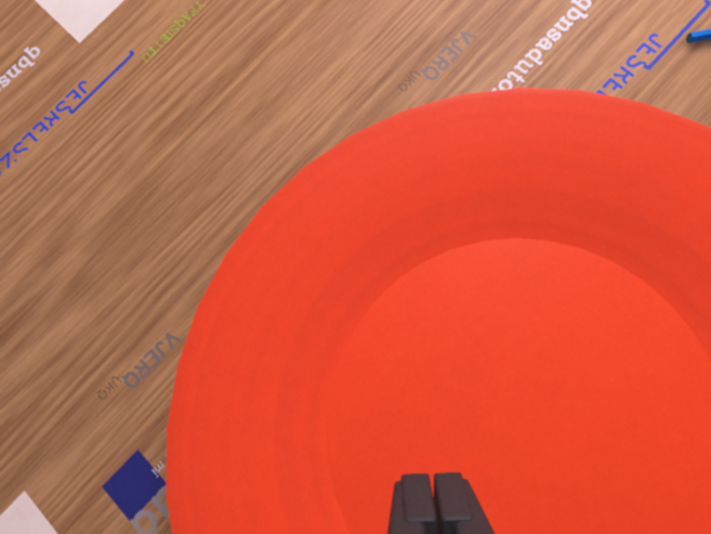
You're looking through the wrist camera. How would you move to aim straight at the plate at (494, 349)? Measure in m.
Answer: It needs 0.029 metres right and 0.011 metres up.
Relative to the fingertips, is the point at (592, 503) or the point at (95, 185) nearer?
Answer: That's the point at (592, 503).
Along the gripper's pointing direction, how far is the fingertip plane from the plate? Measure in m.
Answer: About 0.059 metres.
